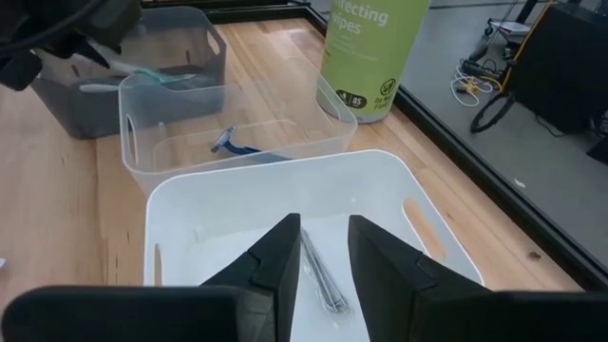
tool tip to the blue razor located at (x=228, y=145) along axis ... 232 millimeters
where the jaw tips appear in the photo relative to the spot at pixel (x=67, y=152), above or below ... Below
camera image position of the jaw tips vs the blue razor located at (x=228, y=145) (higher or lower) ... Lower
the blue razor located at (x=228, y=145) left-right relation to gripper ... Left
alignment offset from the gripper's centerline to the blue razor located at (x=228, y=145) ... Left 92 millimeters, down 35 millimeters
